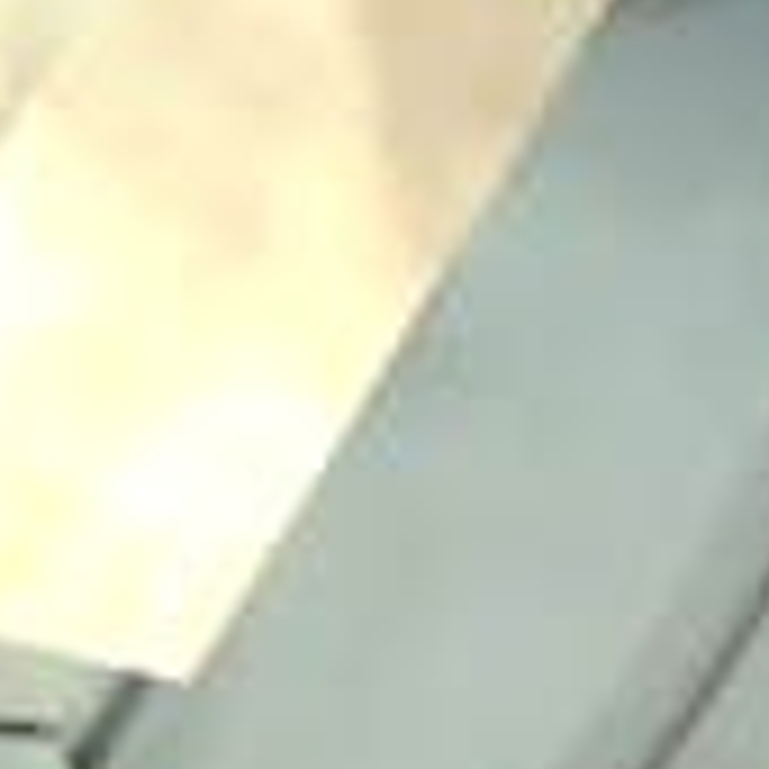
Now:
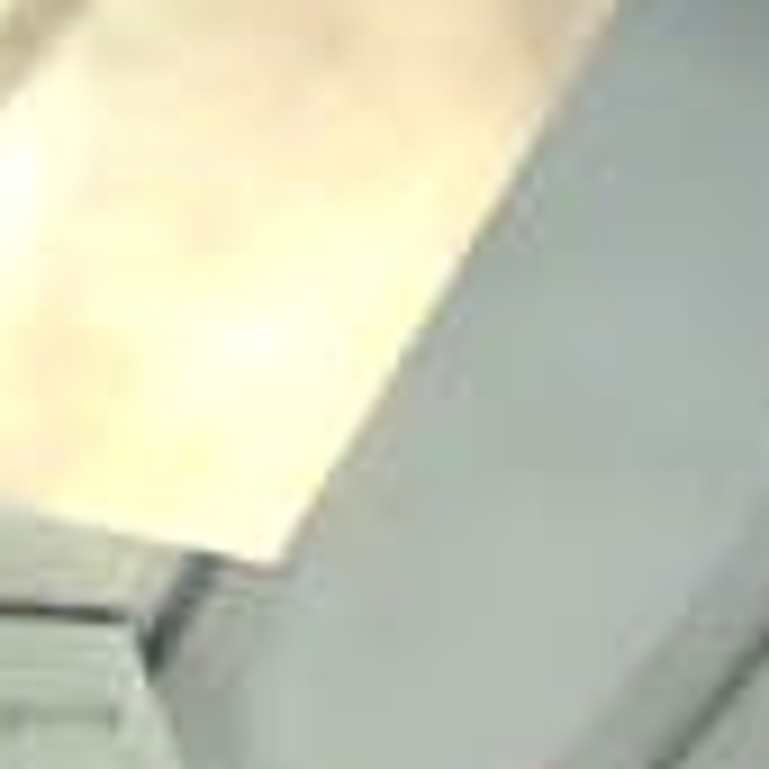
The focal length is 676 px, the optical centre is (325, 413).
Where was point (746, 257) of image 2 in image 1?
[638, 386]
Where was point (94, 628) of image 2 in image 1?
[23, 743]
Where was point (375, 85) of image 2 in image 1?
[273, 268]
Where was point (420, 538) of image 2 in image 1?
[341, 654]
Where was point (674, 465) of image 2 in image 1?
[574, 581]
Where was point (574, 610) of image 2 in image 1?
[486, 720]
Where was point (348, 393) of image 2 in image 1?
[252, 527]
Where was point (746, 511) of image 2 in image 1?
[642, 621]
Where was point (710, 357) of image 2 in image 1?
[605, 479]
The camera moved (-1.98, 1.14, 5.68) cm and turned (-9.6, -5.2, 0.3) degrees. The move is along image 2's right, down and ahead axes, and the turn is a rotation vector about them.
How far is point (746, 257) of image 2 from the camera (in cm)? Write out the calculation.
Match in image 1: (638, 386)
Lens distortion: too large to triangulate
Depth: about 67.0 cm
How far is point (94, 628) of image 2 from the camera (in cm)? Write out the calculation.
Match in image 1: (23, 743)
Lens distortion: too large to triangulate
Depth: about 126.0 cm
